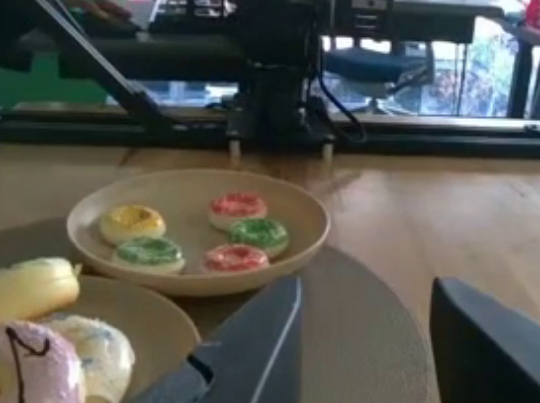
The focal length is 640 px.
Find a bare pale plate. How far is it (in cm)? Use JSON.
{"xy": [179, 192], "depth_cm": 55.0}
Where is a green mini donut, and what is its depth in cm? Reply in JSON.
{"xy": [258, 232], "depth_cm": 48.9}
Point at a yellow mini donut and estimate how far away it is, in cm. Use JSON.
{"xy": [131, 222], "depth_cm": 48.6}
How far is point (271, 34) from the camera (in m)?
0.688
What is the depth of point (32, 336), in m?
0.280
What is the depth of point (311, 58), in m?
0.714
